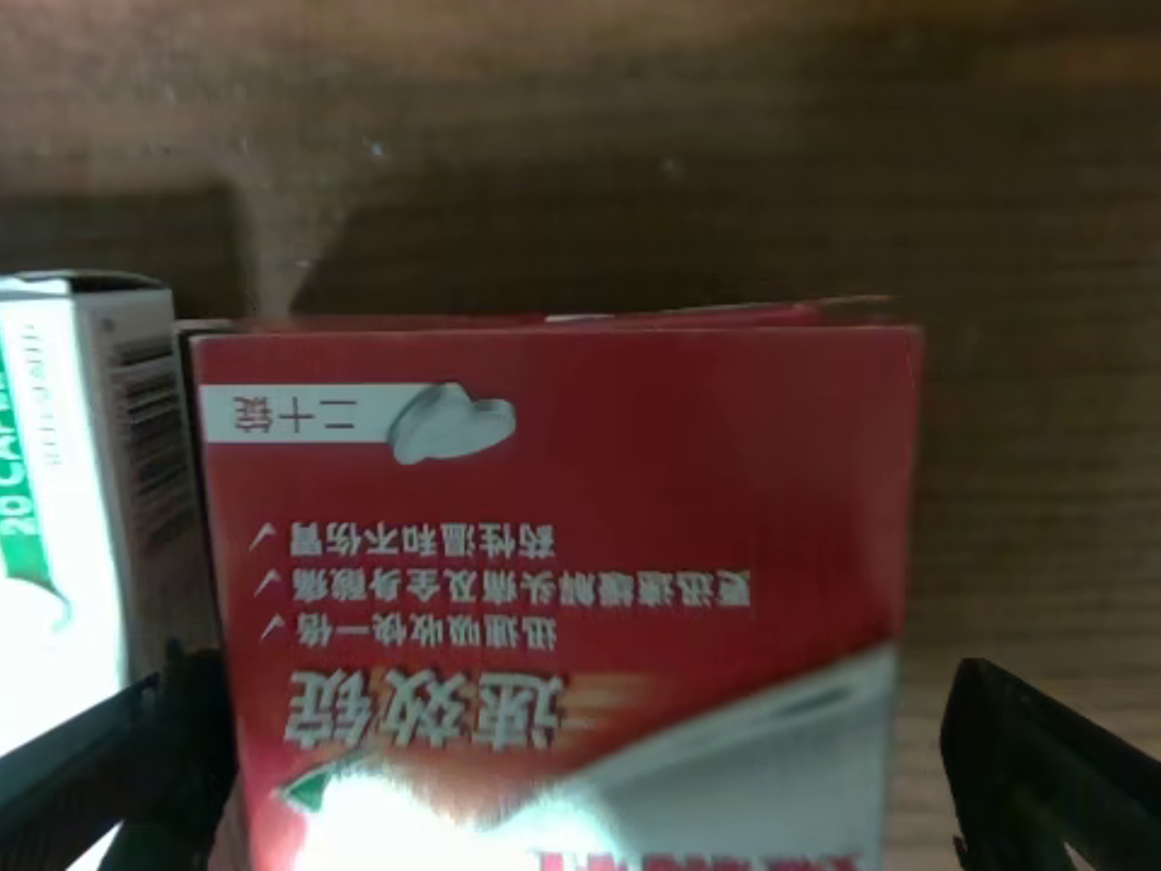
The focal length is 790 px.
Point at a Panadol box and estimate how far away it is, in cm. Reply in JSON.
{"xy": [10, 548], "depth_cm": 8.4}
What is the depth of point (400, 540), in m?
0.077
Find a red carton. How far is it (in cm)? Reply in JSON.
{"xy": [559, 518], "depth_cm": 7.6}
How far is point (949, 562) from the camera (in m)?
0.108
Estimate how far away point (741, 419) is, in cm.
7.4
